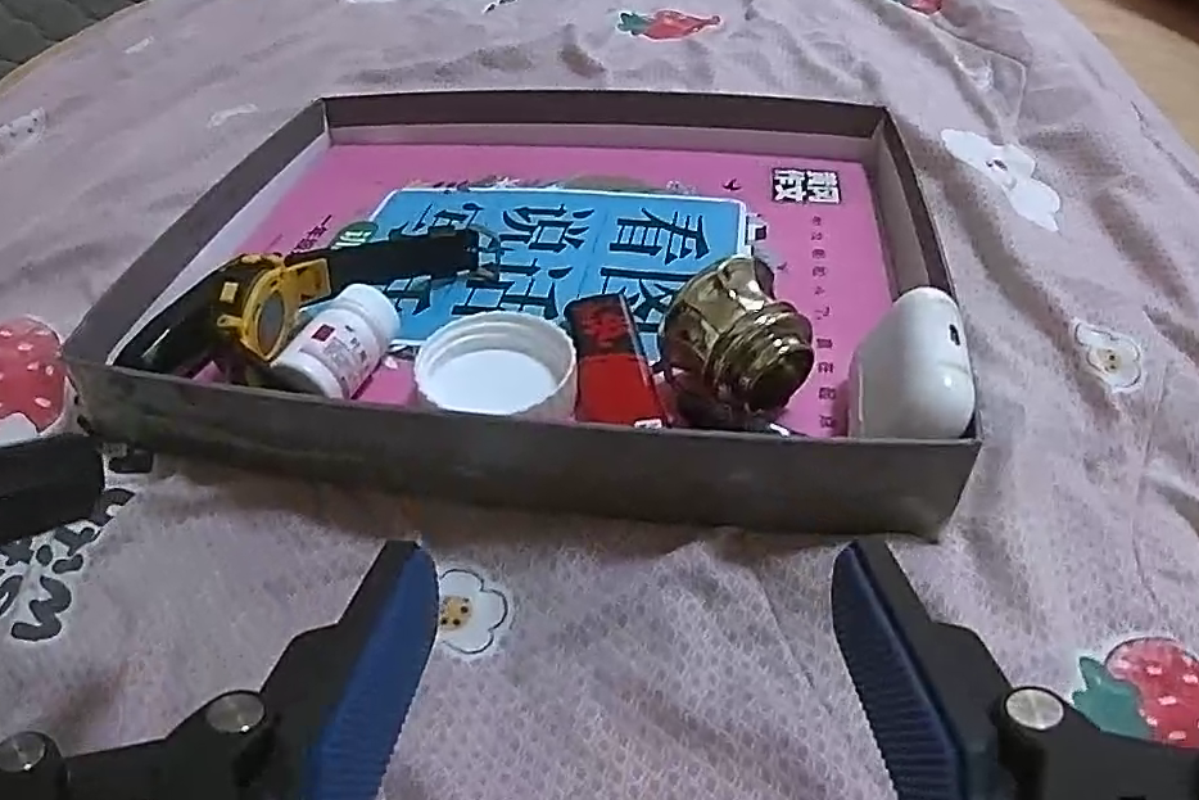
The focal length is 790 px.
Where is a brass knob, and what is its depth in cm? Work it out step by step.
Location: (734, 326)
Edges: (659, 348), (812, 339)
Apparent size = sqrt((812 - 659)**2 + (348 - 339)**2) = 153 px
True size ~ 4.5 cm
Distance = focal length * true size / apparent size = 790 * 4.5 / 153 = 23.2 cm
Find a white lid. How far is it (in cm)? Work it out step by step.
Location: (498, 367)
Edges: (414, 359), (574, 368)
Apparent size = sqrt((574 - 414)**2 + (368 - 359)**2) = 160 px
True size ~ 5.0 cm
Distance = focal length * true size / apparent size = 790 * 5.0 / 160 = 24.7 cm
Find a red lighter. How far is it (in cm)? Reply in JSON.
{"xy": [612, 357], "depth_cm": 24.6}
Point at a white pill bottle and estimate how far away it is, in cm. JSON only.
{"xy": [335, 339], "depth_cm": 23.6}
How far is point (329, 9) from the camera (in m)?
0.59
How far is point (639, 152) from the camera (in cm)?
38.3
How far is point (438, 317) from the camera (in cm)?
28.2
